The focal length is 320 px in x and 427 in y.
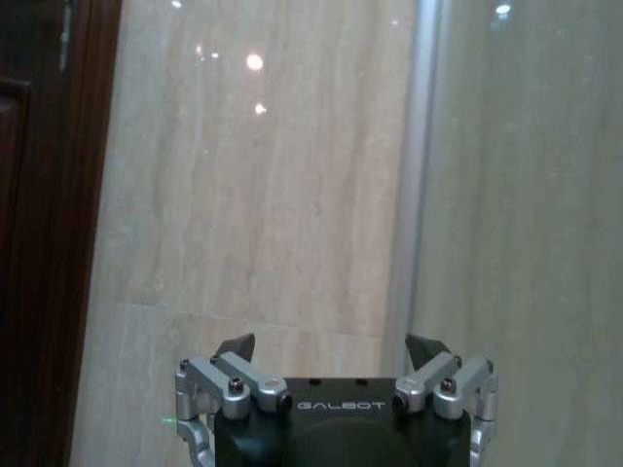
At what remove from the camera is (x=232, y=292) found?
533 mm

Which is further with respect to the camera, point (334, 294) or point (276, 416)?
point (334, 294)

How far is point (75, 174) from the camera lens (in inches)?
19.27

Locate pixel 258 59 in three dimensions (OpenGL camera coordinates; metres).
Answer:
(-0.096, 0.232, -0.543)

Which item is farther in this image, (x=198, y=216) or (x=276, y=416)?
(x=198, y=216)

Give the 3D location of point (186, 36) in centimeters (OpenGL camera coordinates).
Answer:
(-21.4, 25.5, -52.8)

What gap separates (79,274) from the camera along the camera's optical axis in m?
0.49

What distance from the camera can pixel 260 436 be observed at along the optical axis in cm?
12.1

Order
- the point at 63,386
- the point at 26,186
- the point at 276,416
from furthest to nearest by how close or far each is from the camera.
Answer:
the point at 26,186 > the point at 63,386 > the point at 276,416

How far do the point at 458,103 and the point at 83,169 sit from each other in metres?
0.63

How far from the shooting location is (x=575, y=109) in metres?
0.64

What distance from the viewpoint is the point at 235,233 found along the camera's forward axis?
0.53 metres

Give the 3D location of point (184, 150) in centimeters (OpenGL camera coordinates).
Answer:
(-21.6, 11.1, -52.5)

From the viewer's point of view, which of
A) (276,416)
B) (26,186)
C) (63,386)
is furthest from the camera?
(26,186)

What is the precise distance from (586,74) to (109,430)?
1.02m

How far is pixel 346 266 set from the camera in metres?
0.56

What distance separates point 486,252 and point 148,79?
62.8cm

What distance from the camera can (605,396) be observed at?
2.108 ft

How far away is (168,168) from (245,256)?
0.17 m

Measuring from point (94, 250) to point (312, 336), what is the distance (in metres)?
0.37

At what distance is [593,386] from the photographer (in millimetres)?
638

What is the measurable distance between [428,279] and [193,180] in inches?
16.46

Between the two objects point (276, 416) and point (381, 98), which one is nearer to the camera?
point (276, 416)
